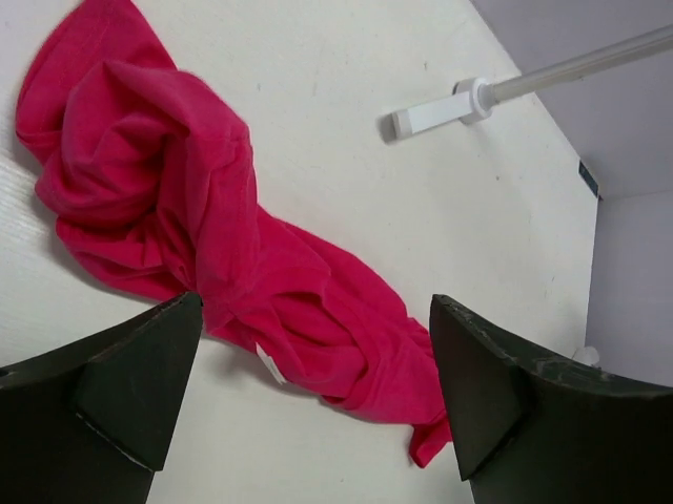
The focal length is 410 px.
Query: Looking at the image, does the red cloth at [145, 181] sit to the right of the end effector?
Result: no
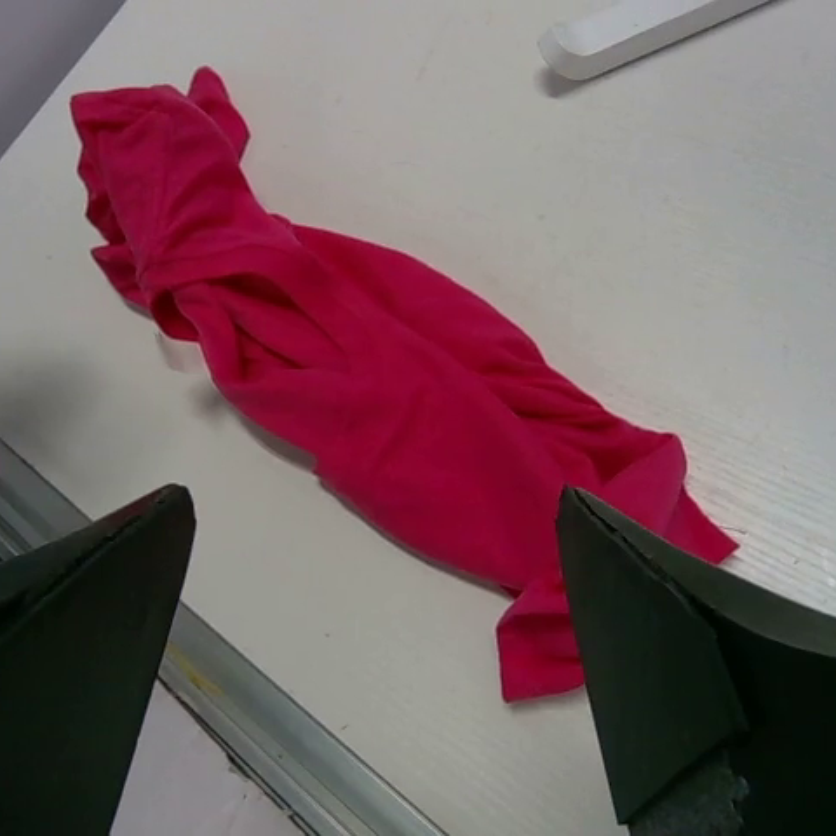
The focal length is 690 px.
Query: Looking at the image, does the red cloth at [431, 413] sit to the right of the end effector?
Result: yes
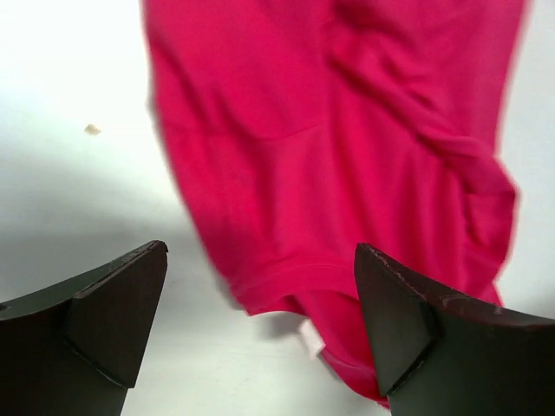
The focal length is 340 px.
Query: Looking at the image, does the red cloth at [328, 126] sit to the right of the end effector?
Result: yes
